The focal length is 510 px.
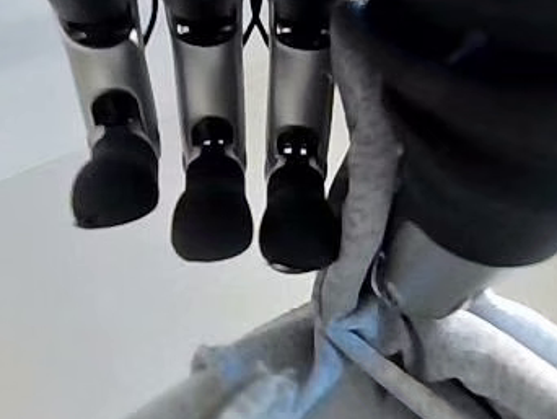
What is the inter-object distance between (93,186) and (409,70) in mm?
73

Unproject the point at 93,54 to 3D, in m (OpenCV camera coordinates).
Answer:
(-0.041, -0.035, 0.112)

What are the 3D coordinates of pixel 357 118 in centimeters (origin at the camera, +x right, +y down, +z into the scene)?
(1.4, -1.6, 9.2)

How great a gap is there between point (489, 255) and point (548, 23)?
49 mm

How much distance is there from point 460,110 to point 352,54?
0.022 metres

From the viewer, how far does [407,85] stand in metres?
0.075

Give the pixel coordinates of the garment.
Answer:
(421, 359)

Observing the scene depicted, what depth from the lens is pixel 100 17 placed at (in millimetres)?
101

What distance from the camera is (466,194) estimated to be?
0.271ft

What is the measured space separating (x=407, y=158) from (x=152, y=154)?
63 millimetres

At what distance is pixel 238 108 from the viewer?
134mm

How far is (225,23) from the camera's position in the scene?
0.116m

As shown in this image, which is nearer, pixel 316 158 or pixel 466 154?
pixel 466 154

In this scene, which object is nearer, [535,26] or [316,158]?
[535,26]

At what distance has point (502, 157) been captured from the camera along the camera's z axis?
0.074 metres

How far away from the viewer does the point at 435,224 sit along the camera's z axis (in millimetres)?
95

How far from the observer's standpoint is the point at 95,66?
0.372 feet
